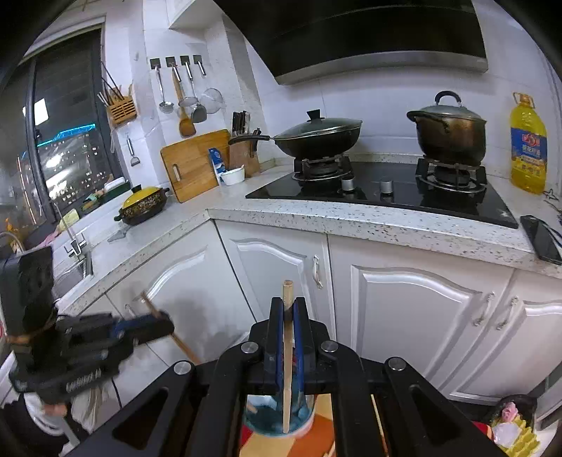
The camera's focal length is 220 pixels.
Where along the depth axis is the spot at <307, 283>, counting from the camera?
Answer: The spot at <307, 283> sits about 63.4 centimeters away.
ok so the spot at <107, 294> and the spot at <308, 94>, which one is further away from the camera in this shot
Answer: My answer is the spot at <308, 94>.
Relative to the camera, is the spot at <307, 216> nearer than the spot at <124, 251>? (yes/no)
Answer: yes
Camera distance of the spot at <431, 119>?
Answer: The spot at <431, 119> sits about 36.0 centimeters away.
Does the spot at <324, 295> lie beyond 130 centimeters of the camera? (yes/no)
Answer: no
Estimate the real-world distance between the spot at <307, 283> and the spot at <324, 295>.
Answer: Close to 5.9 centimeters.
